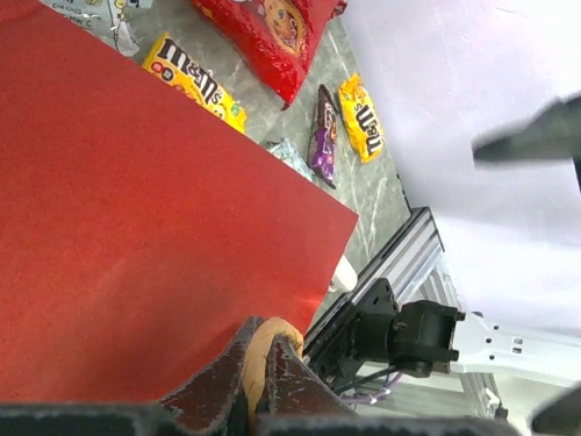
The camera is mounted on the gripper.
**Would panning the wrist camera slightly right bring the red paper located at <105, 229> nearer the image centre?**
no

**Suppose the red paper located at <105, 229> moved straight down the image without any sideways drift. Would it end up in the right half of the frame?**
no

